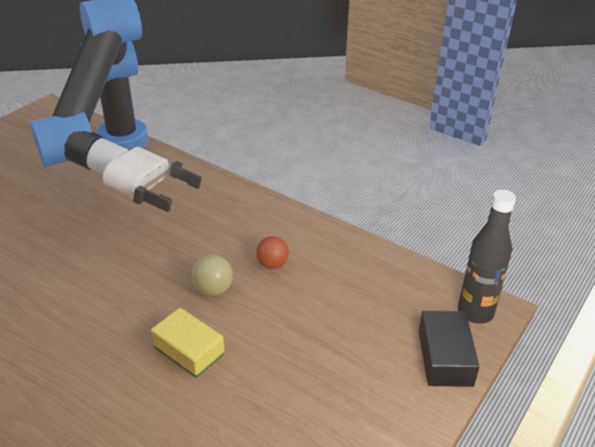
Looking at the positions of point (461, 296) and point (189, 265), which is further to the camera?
point (189, 265)

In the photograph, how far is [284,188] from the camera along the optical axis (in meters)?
2.654

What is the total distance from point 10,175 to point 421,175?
171.9cm

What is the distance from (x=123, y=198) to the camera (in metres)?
1.343

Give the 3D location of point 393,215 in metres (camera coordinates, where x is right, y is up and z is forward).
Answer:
(0.354, 0.029, 2.529)

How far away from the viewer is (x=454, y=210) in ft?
8.395

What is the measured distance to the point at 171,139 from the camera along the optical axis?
2916 millimetres

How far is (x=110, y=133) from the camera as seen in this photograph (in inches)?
57.31

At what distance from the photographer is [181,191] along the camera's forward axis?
1.363 m

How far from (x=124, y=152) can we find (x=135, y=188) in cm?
10.0

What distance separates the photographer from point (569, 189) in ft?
8.770

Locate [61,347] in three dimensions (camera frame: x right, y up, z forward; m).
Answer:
(-0.360, -0.189, 1.047)

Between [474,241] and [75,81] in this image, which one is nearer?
[474,241]

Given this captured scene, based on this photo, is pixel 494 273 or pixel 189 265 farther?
pixel 189 265

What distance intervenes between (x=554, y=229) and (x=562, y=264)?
0.190 m

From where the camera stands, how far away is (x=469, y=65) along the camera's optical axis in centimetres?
274.2

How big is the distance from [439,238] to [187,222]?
1344mm
